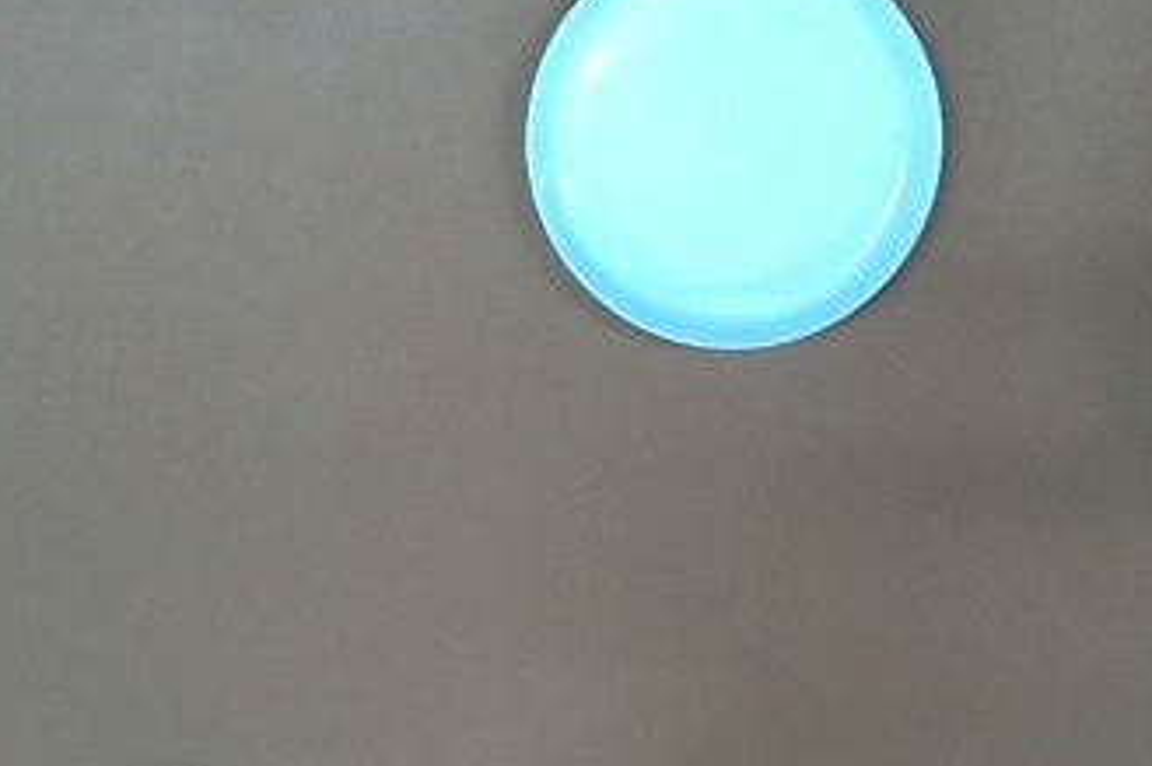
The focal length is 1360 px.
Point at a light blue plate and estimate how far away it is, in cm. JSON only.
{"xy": [737, 138], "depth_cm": 61.3}
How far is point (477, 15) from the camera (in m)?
0.61
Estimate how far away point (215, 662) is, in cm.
66.5
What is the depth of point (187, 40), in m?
0.61
